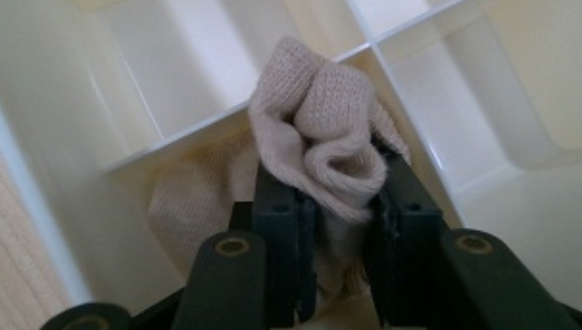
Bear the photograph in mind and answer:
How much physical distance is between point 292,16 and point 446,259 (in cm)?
9.9

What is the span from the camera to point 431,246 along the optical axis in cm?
7.6

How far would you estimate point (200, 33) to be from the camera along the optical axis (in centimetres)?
13.6

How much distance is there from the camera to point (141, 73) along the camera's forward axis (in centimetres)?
13.3

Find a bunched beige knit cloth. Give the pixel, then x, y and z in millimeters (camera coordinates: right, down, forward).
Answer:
(317, 129), at (6, -8, 88)

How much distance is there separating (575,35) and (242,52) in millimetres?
98

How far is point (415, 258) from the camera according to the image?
0.252 ft

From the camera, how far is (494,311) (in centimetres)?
5.6

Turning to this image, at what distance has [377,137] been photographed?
3.69 inches

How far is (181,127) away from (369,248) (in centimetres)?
7.5

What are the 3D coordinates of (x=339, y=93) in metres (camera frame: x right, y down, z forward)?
(0.010, -0.015, 0.088)

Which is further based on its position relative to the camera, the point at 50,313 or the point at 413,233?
the point at 50,313

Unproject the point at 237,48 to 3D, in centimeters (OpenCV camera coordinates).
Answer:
(-1.8, -3.9, 13.7)

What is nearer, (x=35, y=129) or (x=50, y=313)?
(x=35, y=129)

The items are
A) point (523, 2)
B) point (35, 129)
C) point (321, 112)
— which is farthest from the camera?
point (523, 2)

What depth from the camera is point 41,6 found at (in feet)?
0.32

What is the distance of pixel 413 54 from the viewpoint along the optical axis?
0.14 meters

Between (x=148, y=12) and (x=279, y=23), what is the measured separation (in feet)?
0.14

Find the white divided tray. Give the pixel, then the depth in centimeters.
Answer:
(75, 173), 7.5 centimeters
